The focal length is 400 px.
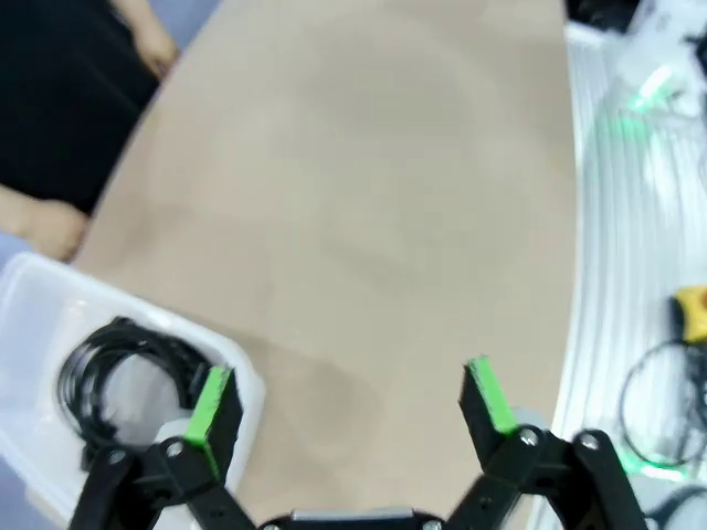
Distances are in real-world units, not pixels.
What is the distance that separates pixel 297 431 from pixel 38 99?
0.564 m

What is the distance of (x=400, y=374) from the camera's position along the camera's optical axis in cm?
36.5

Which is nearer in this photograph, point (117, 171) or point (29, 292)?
point (29, 292)

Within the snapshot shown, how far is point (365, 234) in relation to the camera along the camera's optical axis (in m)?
0.414

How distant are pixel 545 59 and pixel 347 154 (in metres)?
0.334

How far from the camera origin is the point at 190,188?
1.511ft

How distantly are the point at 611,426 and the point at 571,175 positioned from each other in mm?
345

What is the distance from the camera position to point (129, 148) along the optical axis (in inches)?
19.64

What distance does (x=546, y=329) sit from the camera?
36.3cm

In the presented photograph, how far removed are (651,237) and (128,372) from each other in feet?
2.507

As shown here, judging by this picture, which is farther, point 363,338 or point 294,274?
point 294,274

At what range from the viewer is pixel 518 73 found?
470mm

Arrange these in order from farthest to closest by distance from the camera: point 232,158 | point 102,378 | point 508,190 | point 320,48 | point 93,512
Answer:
point 320,48 → point 232,158 → point 508,190 → point 102,378 → point 93,512

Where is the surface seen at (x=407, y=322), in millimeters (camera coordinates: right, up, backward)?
(52, -50, -381)

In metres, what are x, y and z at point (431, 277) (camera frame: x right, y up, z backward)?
(0.078, -0.006, -0.393)

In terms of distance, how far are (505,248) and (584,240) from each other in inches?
9.43

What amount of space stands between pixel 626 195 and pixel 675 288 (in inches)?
6.85

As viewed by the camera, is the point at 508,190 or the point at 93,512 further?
the point at 508,190

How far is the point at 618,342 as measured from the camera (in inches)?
18.92

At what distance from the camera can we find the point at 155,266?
0.431 meters

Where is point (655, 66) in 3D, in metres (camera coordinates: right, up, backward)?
(0.572, 0.386, -0.525)

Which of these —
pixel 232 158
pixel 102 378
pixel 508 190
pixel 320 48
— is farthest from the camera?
pixel 320 48

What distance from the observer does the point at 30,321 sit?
1.187ft
